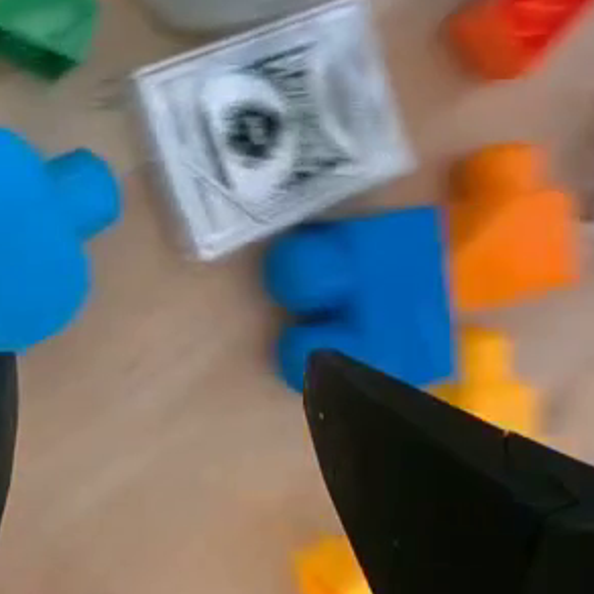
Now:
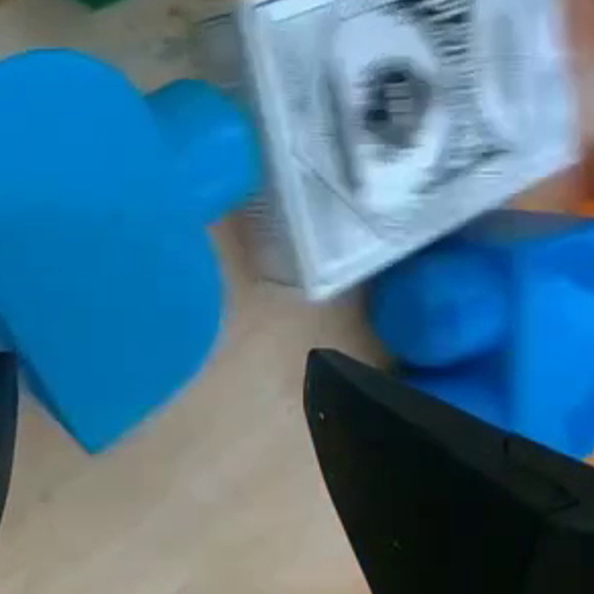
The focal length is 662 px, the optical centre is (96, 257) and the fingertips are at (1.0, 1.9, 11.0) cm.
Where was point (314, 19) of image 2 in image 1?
[188, 80]
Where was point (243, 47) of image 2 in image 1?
[140, 101]
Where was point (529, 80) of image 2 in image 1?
[361, 111]
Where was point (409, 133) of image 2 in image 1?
[266, 149]
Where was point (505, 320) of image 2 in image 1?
[352, 278]
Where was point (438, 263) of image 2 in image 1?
[301, 237]
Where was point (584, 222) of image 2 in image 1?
[411, 207]
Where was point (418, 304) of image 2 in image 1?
[288, 266]
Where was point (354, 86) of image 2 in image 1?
[221, 120]
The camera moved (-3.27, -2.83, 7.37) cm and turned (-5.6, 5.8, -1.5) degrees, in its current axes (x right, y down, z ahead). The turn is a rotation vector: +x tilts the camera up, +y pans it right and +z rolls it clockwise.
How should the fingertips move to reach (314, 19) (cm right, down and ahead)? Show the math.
In image 1: (188, 80)
Lens distortion: small
With the camera's turn undone = (188, 80) rotated by (5.6, -5.8, 1.5) degrees = (128, 12)
Disparity in x = 128 - 314 = -186 px
Pixels from centre = 128 - 96 = 32 px
Depth = (focal length * move right - pixels from centre * move ahead) / disparity = (662 * (-3.27) - 32 * 7.37) / (-186) = (-2164.74 - 235.84) / (-186) = -2400.58 / (-186) = 12.9 cm
Right of the camera = (x - centre x) * depth / focal length = (314 - 96) * 12.9 / 662 = 4.2 cm
Down from the camera = (y - centre y) * depth / focal length = (19 - 257) * 12.9 / 662 = -4.6 cm
From the fingertips = (right, down, depth) - fingertips = (4.2, -4.6, 12.9) - (1.0, 1.9, 11.0) = (3.2, -6.5, 1.9) cm
Between the fingers? no
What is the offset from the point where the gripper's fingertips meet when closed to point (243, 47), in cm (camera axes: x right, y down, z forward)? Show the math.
In image 1: (140, 101)
Lens distortion: small
With the camera's turn undone = (140, 101) rotated by (5.6, -5.8, 1.5) degrees = (78, 32)
Disparity in x = 78 - 243 = -165 px
Pixels from centre = 78 - 96 = -18 px
Depth = (focal length * move right - pixels from centre * move ahead) / disparity = (662 * (-3.27) - (-18) * 7.37) / (-165) = (-2164.74 - (-132.66)) / (-165) = -2032.08 / (-165) = 12.3 cm
Right of the camera = (x - centre x) * depth / focal length = (243 - 96) * 12.3 / 662 = 2.7 cm
Down from the camera = (y - centre y) * depth / focal length = (47 - 257) * 12.3 / 662 = -3.9 cm
From the fingertips = (right, down, depth) - fingertips = (2.7, -3.9, 12.3) - (1.0, 1.9, 11.0) = (1.7, -5.8, 1.3) cm
Between the fingers? no
